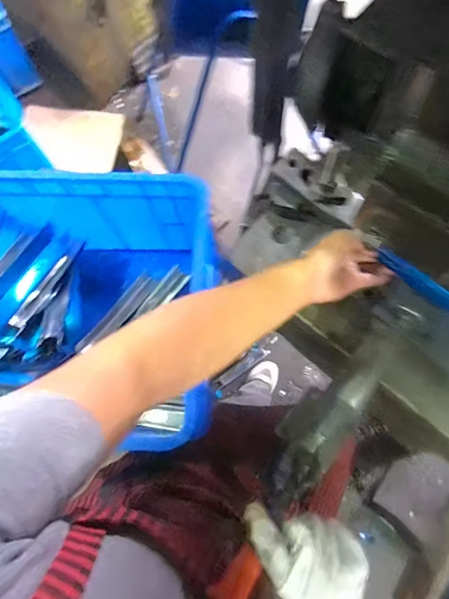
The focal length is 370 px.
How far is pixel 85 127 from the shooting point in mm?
933

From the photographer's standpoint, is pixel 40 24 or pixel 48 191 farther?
pixel 40 24

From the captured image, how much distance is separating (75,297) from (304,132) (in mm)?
470

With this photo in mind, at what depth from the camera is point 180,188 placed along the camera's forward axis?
52.6 cm

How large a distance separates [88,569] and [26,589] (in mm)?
39

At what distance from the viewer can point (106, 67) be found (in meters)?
1.480

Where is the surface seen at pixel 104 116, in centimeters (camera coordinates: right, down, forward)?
(-29.2, -45.1, 94.6)

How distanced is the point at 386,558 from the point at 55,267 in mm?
1157

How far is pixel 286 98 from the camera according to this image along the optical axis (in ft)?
1.946

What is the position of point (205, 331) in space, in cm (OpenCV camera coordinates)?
(-1.6, 2.9, 33.8)

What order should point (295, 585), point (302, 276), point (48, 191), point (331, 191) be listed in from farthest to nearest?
point (48, 191), point (331, 191), point (302, 276), point (295, 585)

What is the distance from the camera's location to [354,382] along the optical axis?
0.394 metres

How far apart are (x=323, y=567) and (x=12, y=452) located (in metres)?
0.225

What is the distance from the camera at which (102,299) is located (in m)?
0.671

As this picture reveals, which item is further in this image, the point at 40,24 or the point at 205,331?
the point at 40,24

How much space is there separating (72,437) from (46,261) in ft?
1.522

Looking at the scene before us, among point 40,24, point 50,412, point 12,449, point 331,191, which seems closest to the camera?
point 12,449

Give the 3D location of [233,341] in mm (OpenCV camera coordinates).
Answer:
(10, 40, 356)

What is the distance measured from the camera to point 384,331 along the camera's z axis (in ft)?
1.482

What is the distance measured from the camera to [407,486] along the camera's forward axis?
1084mm

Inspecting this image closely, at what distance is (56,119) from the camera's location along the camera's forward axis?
3.005 feet

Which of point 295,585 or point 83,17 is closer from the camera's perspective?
point 295,585

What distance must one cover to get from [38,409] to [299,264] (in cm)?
25.9
